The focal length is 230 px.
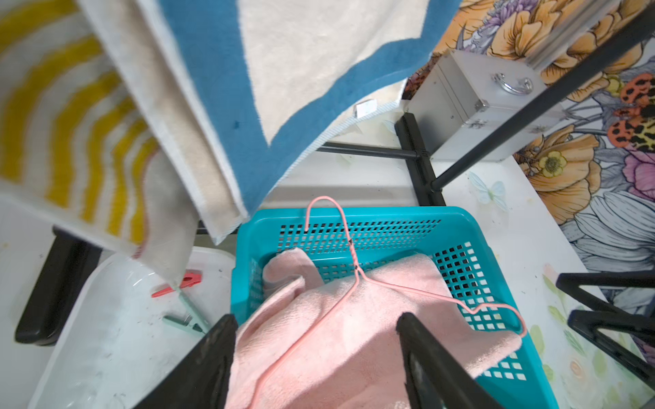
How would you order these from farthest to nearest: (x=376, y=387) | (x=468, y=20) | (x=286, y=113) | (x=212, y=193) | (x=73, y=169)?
(x=468, y=20)
(x=376, y=387)
(x=286, y=113)
(x=212, y=193)
(x=73, y=169)

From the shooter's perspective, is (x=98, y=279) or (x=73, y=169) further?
(x=98, y=279)

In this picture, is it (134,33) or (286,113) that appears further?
(286,113)

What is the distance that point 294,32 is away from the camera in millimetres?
145

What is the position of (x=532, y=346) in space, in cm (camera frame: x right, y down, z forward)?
(26.6, 17.5, 28.8)

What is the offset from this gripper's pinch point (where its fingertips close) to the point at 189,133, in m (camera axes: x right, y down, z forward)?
(-0.072, -0.084, 0.030)

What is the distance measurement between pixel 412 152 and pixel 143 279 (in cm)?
51.3

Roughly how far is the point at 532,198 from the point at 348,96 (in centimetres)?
61.1

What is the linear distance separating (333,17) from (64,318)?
37.8 centimetres

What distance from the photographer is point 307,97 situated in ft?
0.712

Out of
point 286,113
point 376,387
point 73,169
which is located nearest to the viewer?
point 73,169

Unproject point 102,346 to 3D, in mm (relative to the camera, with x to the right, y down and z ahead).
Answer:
(-245, 157, 258)

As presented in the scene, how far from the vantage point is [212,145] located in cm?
13.4

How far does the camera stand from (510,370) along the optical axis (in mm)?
297

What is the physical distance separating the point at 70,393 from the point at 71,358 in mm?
27

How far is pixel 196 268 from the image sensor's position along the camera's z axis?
32.0cm

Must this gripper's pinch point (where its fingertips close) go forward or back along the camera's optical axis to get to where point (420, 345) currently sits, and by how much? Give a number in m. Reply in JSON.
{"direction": "back", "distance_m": 0.018}

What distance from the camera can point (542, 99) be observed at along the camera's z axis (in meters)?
0.286

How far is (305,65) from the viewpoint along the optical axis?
0.177 meters

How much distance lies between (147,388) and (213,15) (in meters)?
0.346

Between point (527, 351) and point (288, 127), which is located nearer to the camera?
point (288, 127)

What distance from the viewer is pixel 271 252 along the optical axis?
31.9 cm

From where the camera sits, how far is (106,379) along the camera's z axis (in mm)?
250

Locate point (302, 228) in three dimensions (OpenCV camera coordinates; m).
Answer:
(-0.023, 0.036, 0.296)

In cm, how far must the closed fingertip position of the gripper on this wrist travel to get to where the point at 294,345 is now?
14.4

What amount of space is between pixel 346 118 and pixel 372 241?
17.9 centimetres

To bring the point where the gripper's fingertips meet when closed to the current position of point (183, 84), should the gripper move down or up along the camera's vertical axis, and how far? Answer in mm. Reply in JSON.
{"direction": "up", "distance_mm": 96}
